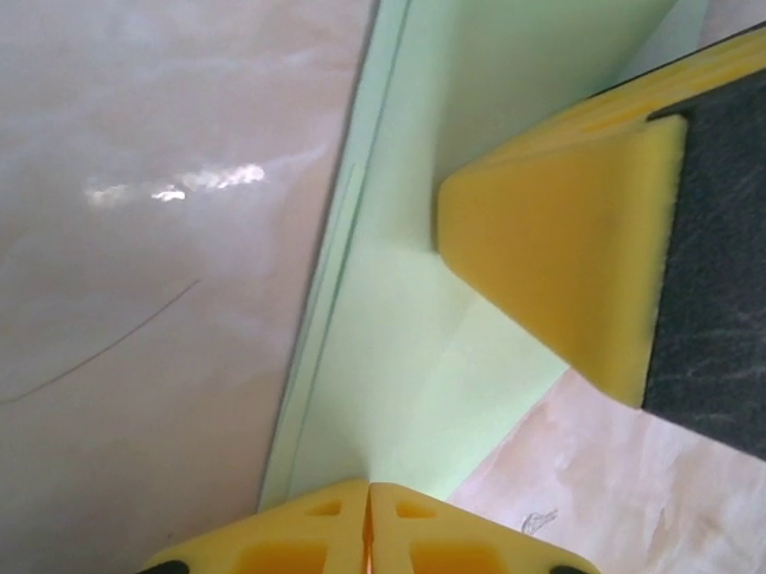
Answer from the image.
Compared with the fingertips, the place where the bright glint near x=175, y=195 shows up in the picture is higher.
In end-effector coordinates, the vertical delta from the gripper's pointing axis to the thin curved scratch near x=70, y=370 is 37 millimetres up.
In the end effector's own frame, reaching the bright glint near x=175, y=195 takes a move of 24 millimetres left, 55 millimetres up and 3 millimetres back.
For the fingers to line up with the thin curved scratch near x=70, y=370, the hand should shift 35 millimetres left.
